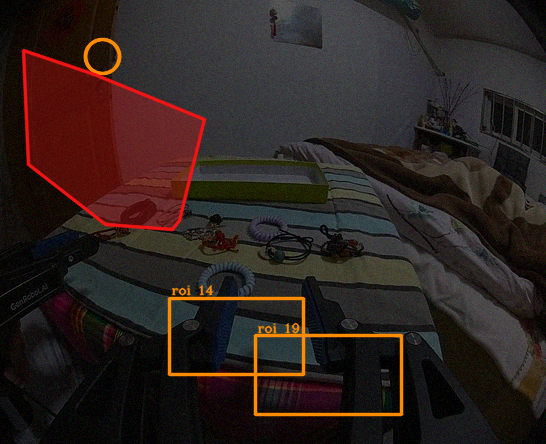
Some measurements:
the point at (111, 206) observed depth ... 35.4 centimetres
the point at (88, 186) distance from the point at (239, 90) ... 113.5 centimetres
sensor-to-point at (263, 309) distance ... 17.9 centimetres
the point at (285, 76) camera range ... 132.1 centimetres
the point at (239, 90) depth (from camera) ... 127.9 centimetres
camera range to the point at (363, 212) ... 33.6 centimetres
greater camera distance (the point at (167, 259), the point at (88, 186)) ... the point at (88, 186)
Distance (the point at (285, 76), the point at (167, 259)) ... 154.9 centimetres
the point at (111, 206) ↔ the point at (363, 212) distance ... 47.0 centimetres
